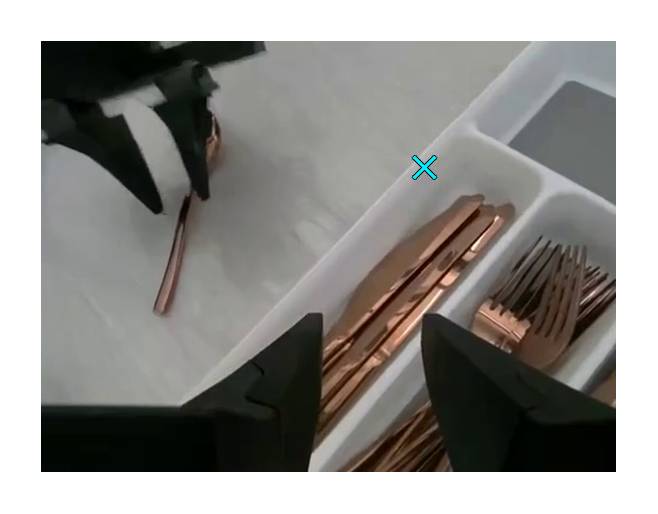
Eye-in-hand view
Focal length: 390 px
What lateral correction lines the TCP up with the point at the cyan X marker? right by 0.037 m
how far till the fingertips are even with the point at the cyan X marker around 0.116 m
